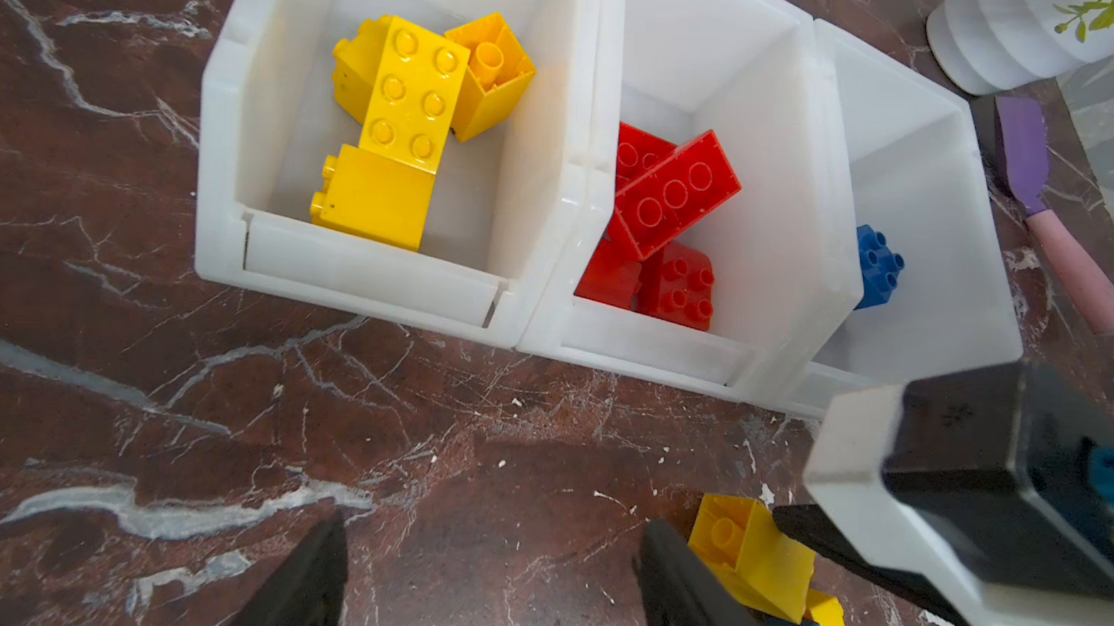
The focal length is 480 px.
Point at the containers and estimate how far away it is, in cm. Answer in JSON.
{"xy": [374, 286], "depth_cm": 17.5}
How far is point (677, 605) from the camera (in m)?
0.077
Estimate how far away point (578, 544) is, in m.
0.213
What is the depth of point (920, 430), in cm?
10.1
